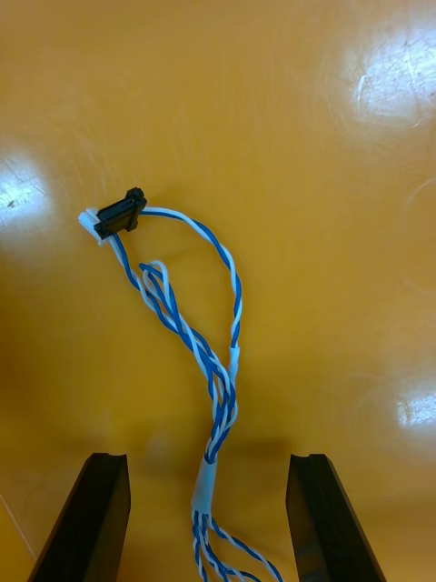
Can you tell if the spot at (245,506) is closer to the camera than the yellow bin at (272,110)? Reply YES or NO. NO
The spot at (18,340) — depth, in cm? 10.3
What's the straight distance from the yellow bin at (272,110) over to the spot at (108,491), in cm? 9.9
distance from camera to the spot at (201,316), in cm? 9.9
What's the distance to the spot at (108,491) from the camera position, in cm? 8.6
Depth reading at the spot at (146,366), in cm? 10.4
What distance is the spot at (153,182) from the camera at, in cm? 8.9
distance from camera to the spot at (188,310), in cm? 9.9
